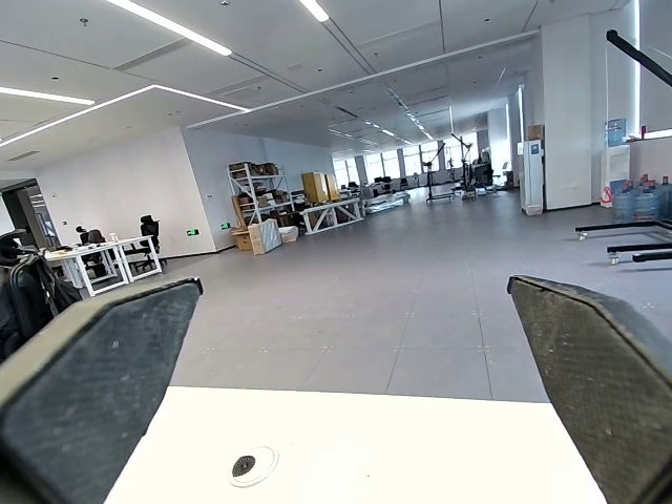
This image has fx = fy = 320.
Question: The surface at 114,421 to the surface at 252,481, how far?
1: 36.8 centimeters
2: 58.5 centimeters
Answer: 1

Question: Tell me how far into the scene the surface at 566,314 sits, measured from the camera.
1: 7.4 centimeters
2: 13.1 centimeters
Answer: 1

Question: Between the surface at 114,421 and the surface at 252,481, what's closest to the camera?
1: the surface at 252,481
2: the surface at 114,421
Answer: 2

Question: hey which is further back, the surface at 531,297 or the surface at 22,413
1: the surface at 22,413
2: the surface at 531,297
Answer: 2

Question: Need depth of the surface at 38,345 from the camera.
1: 5.7 centimeters
2: 2.7 centimeters
3: 12.2 centimeters
4: 1.2 centimeters
Answer: 1

Question: In this picture, how far from the camera is the surface at 574,394?
1: 3.7 centimeters
2: 7.2 centimeters
3: 14.0 centimeters
Answer: 2

